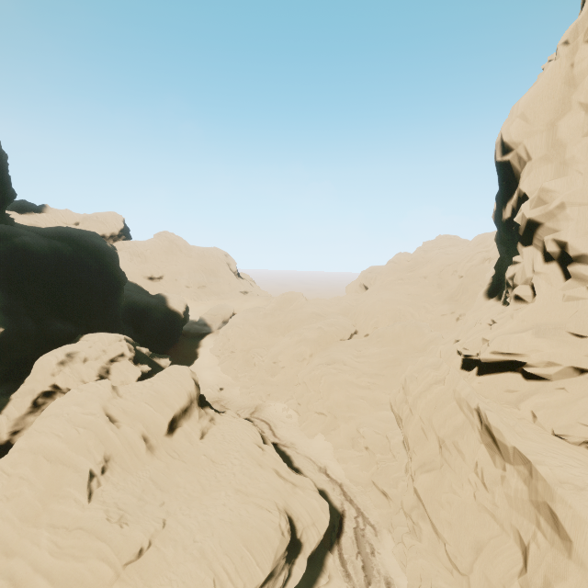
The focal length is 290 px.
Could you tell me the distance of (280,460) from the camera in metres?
27.1

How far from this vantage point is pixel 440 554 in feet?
50.4

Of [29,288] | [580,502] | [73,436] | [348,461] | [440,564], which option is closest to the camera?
[580,502]

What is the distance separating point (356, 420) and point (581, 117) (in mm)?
31747

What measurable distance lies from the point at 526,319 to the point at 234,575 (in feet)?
68.3

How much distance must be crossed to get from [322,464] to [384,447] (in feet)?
24.9

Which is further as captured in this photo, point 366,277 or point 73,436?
point 366,277

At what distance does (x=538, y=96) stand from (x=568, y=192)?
4829 mm

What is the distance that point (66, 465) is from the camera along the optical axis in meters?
20.0

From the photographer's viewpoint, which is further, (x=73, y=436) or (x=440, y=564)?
(x=73, y=436)

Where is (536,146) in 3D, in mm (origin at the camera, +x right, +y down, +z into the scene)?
(11329, -6900, 13758)

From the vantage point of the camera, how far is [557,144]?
43.0 ft

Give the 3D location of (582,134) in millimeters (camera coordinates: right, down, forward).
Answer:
(12316, -6794, 12531)

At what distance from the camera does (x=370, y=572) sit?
22656 mm

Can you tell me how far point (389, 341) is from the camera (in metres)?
40.6

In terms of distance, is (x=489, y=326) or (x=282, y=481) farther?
(x=282, y=481)

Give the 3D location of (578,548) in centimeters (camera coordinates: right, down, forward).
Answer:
(874, 784, 904)

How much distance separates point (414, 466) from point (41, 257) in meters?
60.3

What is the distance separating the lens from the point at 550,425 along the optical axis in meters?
13.2

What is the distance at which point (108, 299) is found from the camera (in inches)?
2168

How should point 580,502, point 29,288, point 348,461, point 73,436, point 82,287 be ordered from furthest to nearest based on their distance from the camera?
point 82,287, point 29,288, point 348,461, point 73,436, point 580,502

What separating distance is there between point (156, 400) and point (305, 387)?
20.9 m

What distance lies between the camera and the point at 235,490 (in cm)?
2145
